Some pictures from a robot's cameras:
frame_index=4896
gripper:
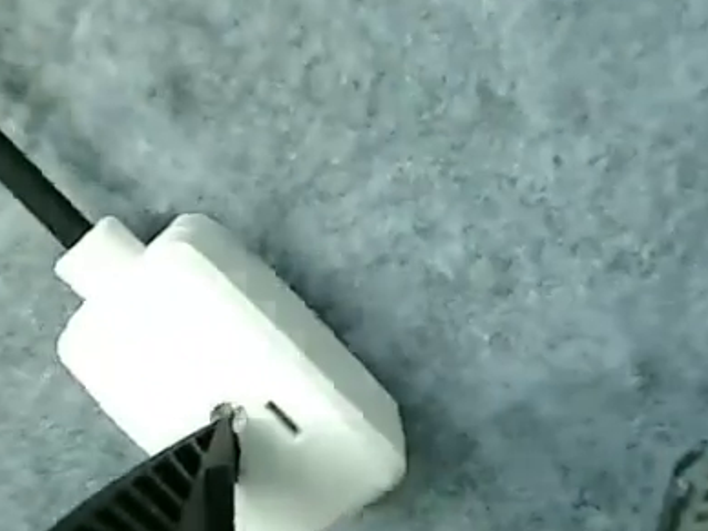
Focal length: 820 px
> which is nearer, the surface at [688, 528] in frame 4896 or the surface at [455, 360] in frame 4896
The surface at [688, 528] in frame 4896.
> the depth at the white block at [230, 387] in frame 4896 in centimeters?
About 11.5 centimeters.
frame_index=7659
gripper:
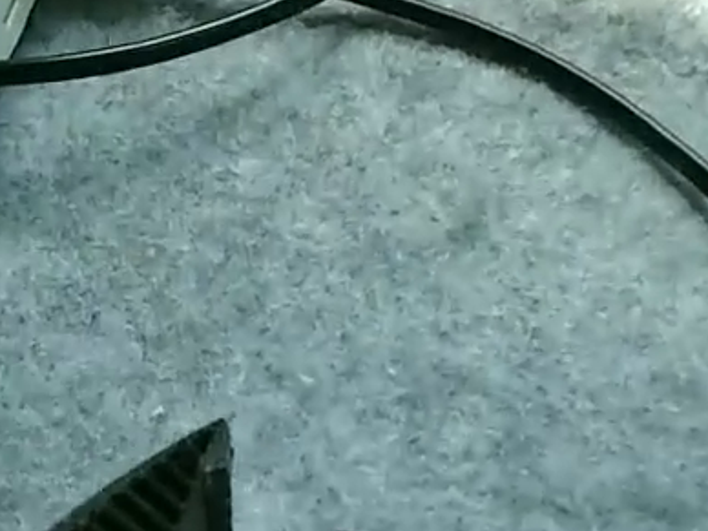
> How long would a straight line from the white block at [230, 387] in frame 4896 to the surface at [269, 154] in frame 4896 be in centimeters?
About 3.3 centimeters.
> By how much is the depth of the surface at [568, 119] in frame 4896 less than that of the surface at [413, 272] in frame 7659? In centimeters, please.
4.8 centimeters.
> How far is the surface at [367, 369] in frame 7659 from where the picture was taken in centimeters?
About 16.1 centimeters.
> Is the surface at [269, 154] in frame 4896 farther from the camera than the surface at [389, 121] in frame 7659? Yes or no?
No.
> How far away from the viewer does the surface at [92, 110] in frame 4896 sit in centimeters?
About 11.2 centimeters.
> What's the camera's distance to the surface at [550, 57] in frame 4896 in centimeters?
About 11.3 centimeters.
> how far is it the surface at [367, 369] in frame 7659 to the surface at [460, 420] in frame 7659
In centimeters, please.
About 2.0 centimeters.
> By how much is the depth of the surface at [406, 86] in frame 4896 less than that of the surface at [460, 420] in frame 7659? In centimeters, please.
4.4 centimeters.
